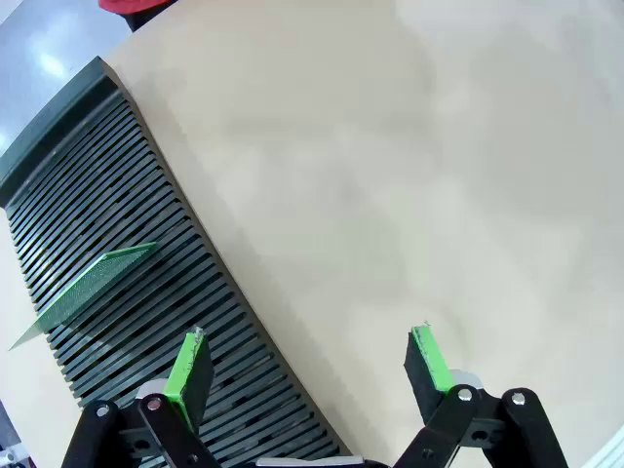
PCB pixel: (89,285)
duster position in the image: not in view
